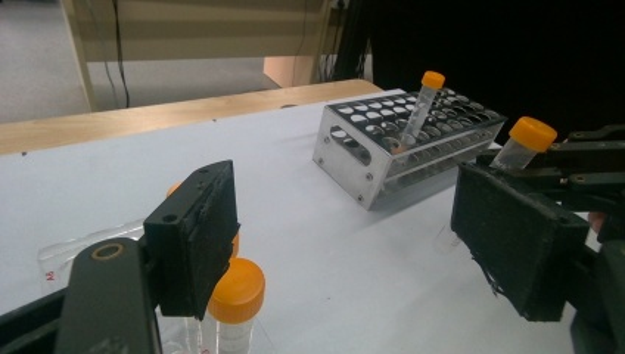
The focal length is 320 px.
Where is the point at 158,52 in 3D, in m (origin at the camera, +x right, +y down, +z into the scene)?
(-0.675, -0.547, 1.395)

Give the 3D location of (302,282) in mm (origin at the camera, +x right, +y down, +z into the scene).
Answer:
(-8, 85, 258)

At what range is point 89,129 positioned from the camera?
0.397 meters

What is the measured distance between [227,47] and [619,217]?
163.4 centimetres

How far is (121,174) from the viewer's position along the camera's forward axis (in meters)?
0.316

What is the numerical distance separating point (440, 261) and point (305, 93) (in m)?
0.402

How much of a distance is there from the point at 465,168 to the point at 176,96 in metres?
2.038

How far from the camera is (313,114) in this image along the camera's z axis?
0.491 meters

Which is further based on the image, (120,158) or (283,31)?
(283,31)

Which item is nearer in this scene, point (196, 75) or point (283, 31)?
point (283, 31)

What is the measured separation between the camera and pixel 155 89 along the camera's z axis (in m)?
1.902

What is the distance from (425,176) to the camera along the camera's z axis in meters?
0.378

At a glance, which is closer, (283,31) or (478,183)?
(478,183)

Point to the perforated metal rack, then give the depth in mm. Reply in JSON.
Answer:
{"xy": [383, 158], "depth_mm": 304}

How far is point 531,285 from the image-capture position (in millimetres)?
69

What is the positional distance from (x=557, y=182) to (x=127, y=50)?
61.11 inches

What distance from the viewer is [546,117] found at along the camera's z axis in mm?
952

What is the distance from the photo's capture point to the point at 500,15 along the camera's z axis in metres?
0.993
